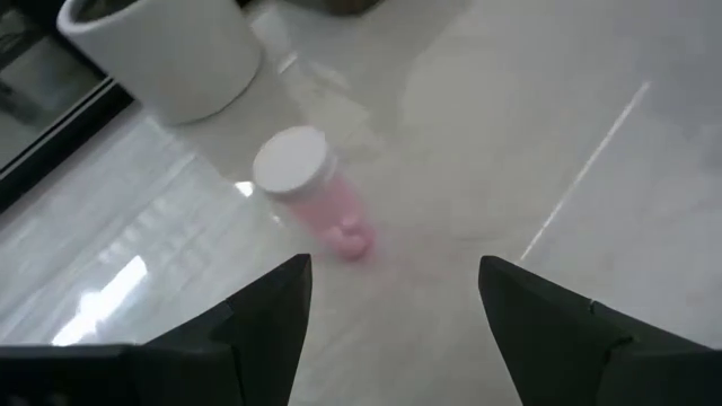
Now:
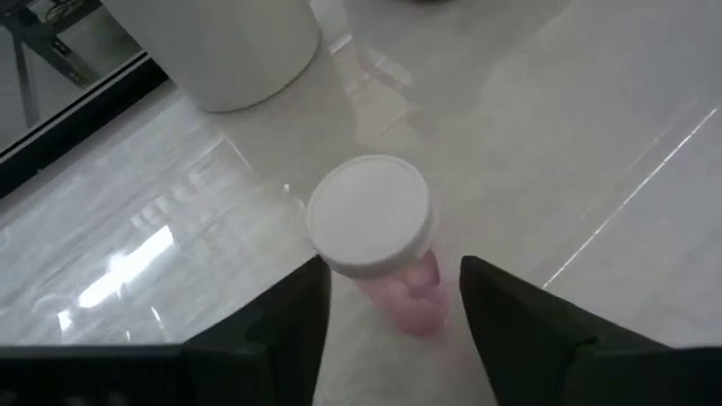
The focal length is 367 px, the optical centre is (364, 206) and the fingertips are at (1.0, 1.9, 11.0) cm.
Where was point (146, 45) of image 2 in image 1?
[111, 71]
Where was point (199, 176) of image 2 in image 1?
[167, 201]
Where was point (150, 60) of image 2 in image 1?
[116, 85]
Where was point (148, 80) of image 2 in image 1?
[112, 107]
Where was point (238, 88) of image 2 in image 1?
[197, 102]
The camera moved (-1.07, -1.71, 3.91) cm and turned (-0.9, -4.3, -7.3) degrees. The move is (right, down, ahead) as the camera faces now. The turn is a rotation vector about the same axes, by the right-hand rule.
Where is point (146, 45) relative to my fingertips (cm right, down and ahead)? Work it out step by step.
Same point in image 1: (111, 71)
Lens distortion: small
Corrected for the turn = (111, 71) rotated by (0.9, 4.3, 7.3) degrees = (167, 42)
Shift in x = 167 − 146 = 21 px
Pixels from centre = 167 − 364 = -197 px
Depth = (focal length × move right − pixels from centre × move ahead) / shift = (367 × (-1.07) − (-197) × 3.91) / 21 = (-392.69 − (-770.27)) / 21 = 377.58 / 21 = 18.0 cm
Right of the camera ≈ -10.9 cm
Down from the camera ≈ -8.0 cm
From the fingertips = (right, down, depth) − fingertips = (-10.9, -8.0, 18.0) − (1.0, 1.9, 11.0) = (-11.9, -9.9, 7.0) cm
Between the fingers? no
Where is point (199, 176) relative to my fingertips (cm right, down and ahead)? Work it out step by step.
Same point in image 1: (167, 201)
Lens distortion: small
Corrected for the turn = (167, 201) rotated by (0.9, 4.3, 7.3) degrees = (203, 173)
Shift in x = 203 − 199 = 4 px, too small to triangulate
Estimated depth ≈ 19.2 cm
Right of the camera = (x − centre x) × depth / focal length = (199 − 364) × 19.2 / 367 = -8.6 cm
Down from the camera = (y − centre y) × depth / focal length = (176 − 206) × 19.2 / 367 = -1.6 cm
From the fingertips = (right, down, depth) − fingertips = (-8.6, -1.6, 19.2) − (1.0, 1.9, 11.0) = (-9.6, -3.5, 8.2) cm
Between the fingers? no
